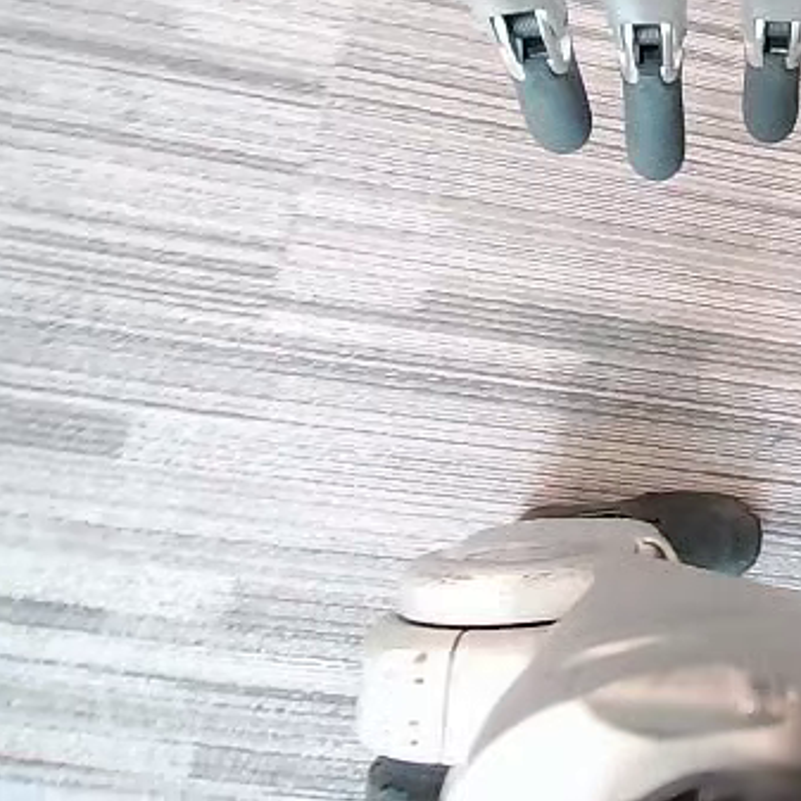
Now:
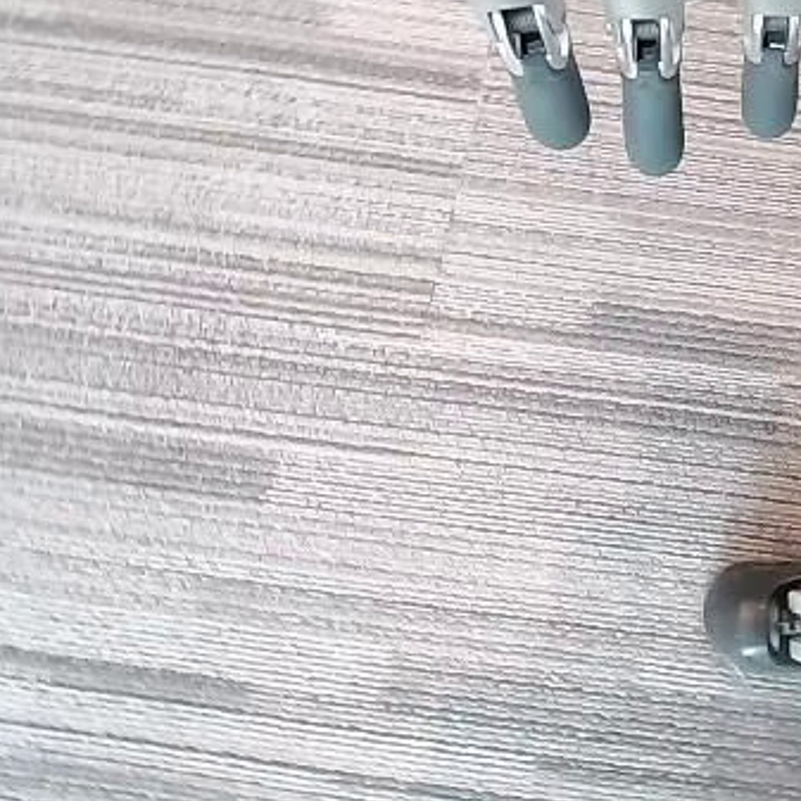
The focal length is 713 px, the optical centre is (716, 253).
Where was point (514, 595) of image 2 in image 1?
[343, 535]
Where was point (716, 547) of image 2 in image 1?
[522, 495]
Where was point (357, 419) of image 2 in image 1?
[203, 387]
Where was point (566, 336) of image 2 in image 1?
[398, 318]
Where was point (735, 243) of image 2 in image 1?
[553, 242]
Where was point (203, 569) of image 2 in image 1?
[62, 513]
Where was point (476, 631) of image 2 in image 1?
[309, 564]
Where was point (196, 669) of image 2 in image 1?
[56, 597]
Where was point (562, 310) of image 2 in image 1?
[394, 295]
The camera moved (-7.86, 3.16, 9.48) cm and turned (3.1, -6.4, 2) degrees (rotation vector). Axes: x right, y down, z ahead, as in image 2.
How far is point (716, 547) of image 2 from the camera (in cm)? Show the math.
Match in image 1: (522, 495)
Lens distortion: small
With the camera's turn undone = (522, 495) rotated by (-3.1, 6.4, -2) degrees = (611, 538)
Disparity in x = 611 - 716 = -105 px
Pixels from centre = 611 - 716 = -105 px
Depth = (focal length * move right - pixels from centre * move ahead) / disparity = (713 * (-7.86) - (-105) * 9.48) / (-105) = (-5604.18 - (-995.4)) / (-105) = -4608.78 / (-105) = 43.9 cm
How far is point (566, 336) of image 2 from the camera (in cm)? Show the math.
Match in image 1: (398, 318)
Lens distortion: small
With the camera's turn undone = (398, 318) rotated by (-3.1, 6.4, -2) degrees = (491, 363)
Disparity in x = 491 - 566 = -75 px
Pixels from centre = 491 - 716 = -225 px
Depth = (focal length * move right - pixels from centre * move ahead) / disparity = (713 * (-7.86) - (-225) * 9.48) / (-75) = (-5604.18 - (-2133)) / (-75) = -3471.18 / (-75) = 46.3 cm
